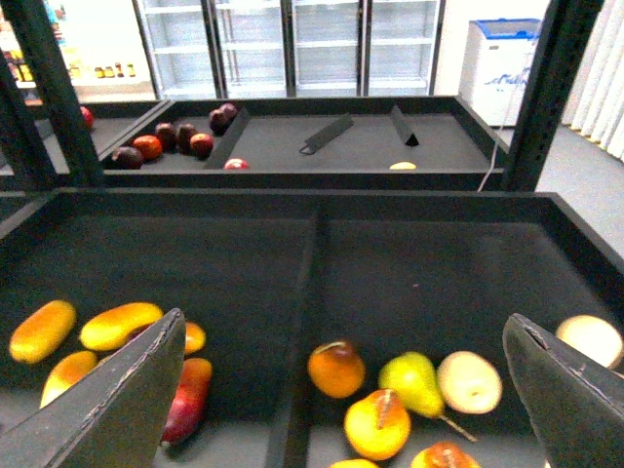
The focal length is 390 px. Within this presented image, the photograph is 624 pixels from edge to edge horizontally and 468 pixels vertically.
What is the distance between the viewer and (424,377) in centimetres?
50.6

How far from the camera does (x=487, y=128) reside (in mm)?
1236

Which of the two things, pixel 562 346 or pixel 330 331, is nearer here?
pixel 562 346

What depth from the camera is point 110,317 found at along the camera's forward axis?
604mm

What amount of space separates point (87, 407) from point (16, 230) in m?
0.96

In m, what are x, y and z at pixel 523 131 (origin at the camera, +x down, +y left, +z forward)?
(-0.235, -0.459, 0.840)

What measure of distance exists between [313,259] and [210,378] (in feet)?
0.91

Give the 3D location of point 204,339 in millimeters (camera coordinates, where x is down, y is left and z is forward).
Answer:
(160, 171, 612)

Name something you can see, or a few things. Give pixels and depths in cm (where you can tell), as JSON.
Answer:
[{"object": "green pear", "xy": [415, 383], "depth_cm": 49.9}, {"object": "bin divider", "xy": [297, 321]}]

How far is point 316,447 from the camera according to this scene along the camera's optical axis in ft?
1.55

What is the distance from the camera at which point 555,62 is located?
2.429 feet

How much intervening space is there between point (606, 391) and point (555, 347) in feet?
0.04

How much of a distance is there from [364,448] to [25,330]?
21.22 inches

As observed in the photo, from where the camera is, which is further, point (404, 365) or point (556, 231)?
point (556, 231)

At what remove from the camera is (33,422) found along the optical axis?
0.06m

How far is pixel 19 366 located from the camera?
23.07 inches

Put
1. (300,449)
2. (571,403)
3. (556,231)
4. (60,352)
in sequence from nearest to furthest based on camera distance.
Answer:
(571,403), (300,449), (60,352), (556,231)

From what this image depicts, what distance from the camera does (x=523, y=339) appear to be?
0.09 metres
